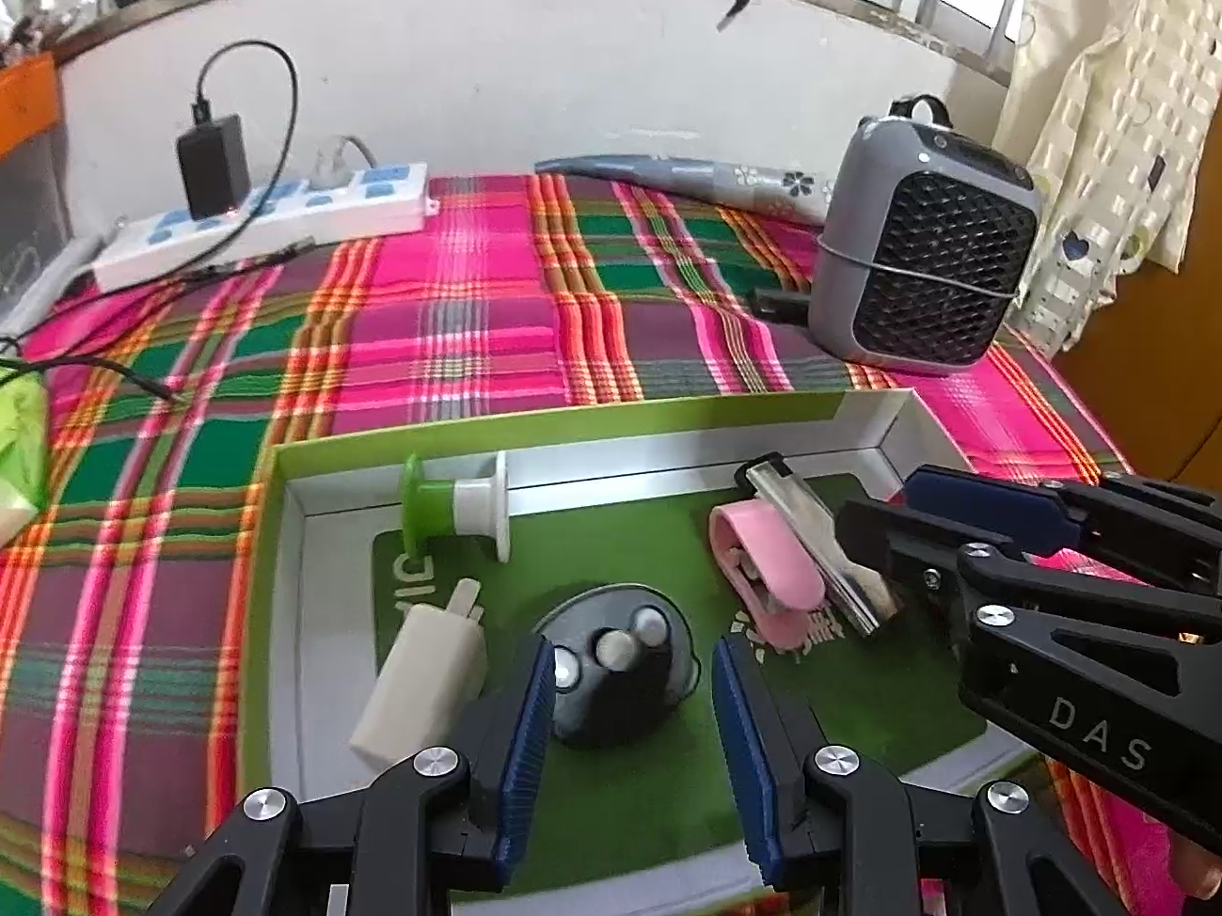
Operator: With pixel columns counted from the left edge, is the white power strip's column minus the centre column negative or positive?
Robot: Negative
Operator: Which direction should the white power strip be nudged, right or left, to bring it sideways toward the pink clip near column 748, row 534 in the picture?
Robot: Right
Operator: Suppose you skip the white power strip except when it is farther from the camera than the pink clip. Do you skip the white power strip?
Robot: No
